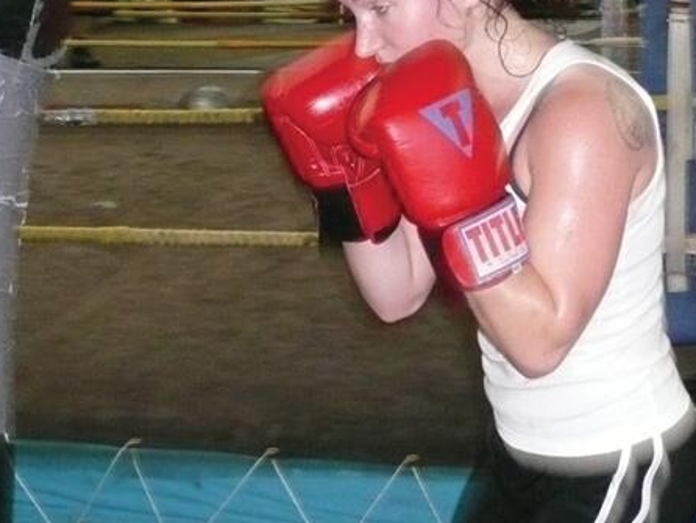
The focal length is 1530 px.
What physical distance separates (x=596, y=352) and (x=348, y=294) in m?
2.89

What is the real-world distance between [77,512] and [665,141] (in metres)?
1.76

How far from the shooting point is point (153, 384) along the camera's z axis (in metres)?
3.76

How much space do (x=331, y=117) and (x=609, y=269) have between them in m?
0.43

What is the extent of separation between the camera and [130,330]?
4236 mm

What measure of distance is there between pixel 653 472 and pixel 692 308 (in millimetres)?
2339

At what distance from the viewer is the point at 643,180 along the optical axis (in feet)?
5.41

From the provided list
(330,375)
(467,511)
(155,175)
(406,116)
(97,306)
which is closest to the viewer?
(406,116)

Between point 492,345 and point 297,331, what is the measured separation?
2488 mm

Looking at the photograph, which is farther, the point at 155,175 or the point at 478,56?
the point at 155,175

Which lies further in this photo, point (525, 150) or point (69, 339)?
point (69, 339)

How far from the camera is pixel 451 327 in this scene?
166 inches

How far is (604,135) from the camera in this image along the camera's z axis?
156 centimetres

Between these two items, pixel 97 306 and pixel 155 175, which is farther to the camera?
pixel 155 175

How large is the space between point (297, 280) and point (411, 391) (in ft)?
3.72

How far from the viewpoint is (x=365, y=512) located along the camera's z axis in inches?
120

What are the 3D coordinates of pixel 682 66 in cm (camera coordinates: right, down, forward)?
(82, -48, 375)

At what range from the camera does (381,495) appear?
303cm

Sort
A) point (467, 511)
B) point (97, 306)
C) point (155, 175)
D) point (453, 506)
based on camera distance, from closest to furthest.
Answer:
1. point (467, 511)
2. point (453, 506)
3. point (97, 306)
4. point (155, 175)

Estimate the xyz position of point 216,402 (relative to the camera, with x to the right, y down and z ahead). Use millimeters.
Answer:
(-311, 331, 3621)

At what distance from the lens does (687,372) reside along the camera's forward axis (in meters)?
3.75

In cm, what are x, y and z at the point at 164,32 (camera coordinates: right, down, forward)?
(-122, -152, 1007)

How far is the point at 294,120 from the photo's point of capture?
6.09ft
